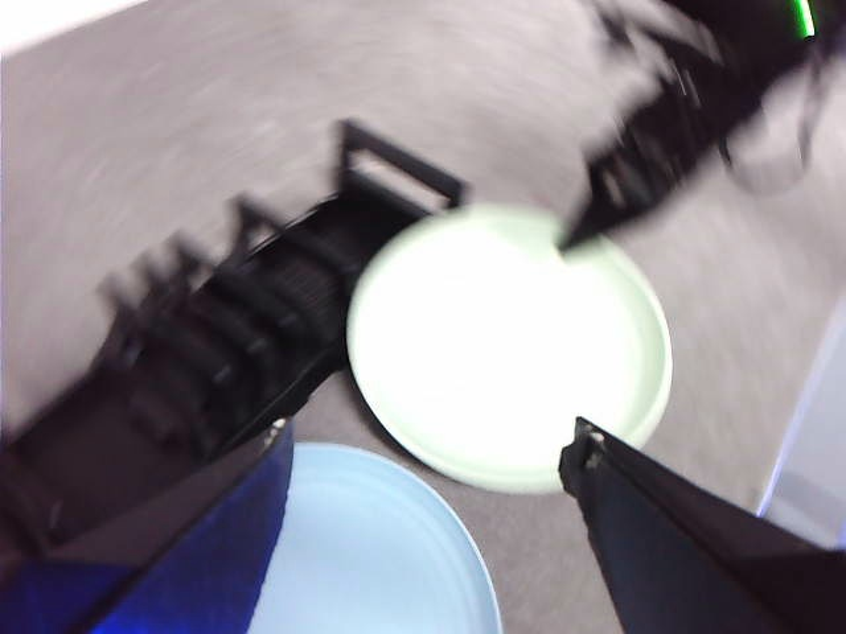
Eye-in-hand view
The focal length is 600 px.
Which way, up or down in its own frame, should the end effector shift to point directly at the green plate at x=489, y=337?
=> down
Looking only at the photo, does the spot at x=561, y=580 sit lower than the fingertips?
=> yes
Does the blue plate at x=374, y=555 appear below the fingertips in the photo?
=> yes
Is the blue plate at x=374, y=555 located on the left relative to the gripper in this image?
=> yes
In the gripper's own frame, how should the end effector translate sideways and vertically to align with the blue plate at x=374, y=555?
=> 34 millimetres left, 171 millimetres down
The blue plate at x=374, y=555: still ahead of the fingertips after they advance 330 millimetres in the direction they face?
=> no
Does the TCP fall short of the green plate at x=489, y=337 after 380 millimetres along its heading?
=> no
